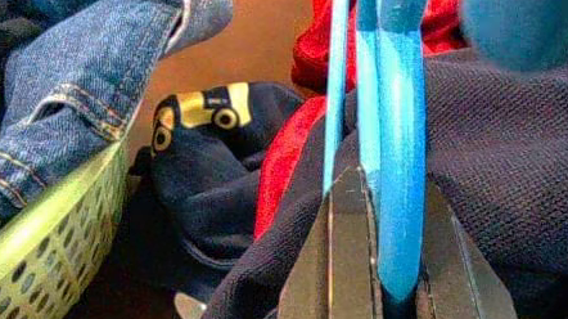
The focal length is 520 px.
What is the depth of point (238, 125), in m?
0.260
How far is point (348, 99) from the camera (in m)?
0.139
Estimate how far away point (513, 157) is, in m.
0.109
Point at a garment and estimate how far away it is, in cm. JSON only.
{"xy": [185, 232], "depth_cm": 21.3}
